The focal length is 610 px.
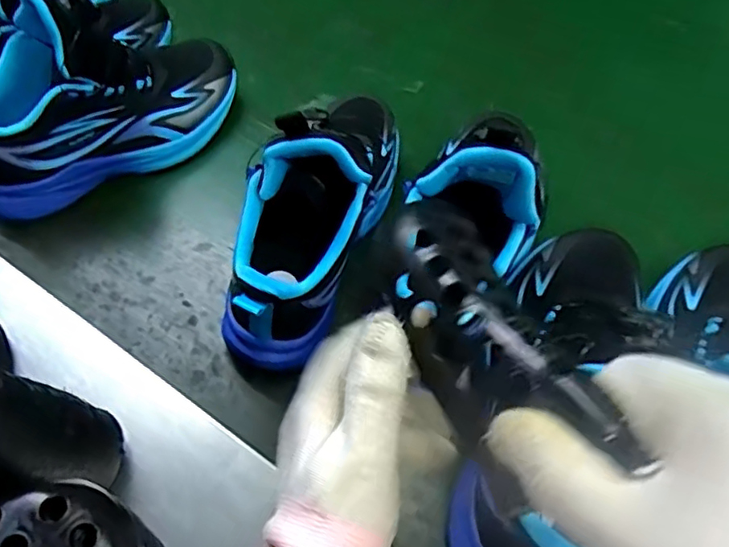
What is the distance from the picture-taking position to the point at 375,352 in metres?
0.252

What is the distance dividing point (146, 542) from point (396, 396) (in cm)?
11.8

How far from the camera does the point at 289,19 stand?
0.654 m

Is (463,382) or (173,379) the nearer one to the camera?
(463,382)

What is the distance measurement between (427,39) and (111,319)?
420 millimetres

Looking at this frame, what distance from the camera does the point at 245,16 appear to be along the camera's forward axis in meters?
0.648

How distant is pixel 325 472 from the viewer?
0.240m

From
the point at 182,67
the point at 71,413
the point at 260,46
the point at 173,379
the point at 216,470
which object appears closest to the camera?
the point at 71,413

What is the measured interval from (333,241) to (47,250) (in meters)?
0.259

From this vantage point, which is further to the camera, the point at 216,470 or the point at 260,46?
the point at 260,46

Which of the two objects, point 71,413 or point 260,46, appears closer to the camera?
point 71,413

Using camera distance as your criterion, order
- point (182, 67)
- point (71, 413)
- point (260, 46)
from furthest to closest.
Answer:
point (260, 46)
point (182, 67)
point (71, 413)

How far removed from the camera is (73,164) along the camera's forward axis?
1.527 feet

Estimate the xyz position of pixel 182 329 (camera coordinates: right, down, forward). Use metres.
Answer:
(-0.140, 0.043, 0.450)

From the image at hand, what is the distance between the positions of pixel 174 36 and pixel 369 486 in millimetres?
518

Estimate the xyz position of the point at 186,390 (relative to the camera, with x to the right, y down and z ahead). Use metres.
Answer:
(-0.130, 0.085, 0.423)

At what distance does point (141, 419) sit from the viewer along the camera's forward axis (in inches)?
15.39

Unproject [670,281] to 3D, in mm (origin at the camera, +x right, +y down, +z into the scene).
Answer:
(211, 8, 472)

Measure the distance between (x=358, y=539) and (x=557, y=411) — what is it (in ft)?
0.300

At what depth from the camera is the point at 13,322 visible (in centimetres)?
41.2

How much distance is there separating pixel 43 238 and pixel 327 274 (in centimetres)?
26.8

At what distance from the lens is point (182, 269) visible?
0.477 metres

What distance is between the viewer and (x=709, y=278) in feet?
1.474
